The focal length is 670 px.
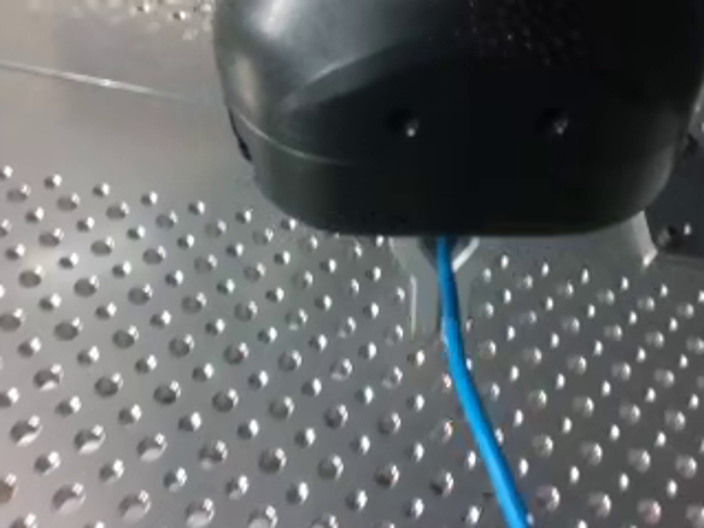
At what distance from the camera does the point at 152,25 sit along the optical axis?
37.7 cm

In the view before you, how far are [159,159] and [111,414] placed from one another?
0.128m

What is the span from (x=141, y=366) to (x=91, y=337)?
0.072 ft

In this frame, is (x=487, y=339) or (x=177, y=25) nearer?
(x=487, y=339)

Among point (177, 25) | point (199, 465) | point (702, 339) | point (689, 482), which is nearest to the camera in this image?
point (199, 465)

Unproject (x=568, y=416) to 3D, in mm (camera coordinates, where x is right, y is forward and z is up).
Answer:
(86, 260, -61)

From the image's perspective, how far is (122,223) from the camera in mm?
286

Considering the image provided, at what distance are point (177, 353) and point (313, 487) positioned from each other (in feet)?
0.233

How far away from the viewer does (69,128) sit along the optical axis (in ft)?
1.037

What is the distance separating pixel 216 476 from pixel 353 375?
6.2 cm

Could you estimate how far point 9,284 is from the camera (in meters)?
0.258

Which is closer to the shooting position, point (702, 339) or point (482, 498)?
point (482, 498)

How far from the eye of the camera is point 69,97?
12.95 inches

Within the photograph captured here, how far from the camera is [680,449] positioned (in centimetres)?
25.9

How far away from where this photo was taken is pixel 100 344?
248mm

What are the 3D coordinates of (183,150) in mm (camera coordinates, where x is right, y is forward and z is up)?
(-78, 319, 53)

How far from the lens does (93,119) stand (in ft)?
1.057

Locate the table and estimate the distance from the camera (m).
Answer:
[137,386], 0.240 m
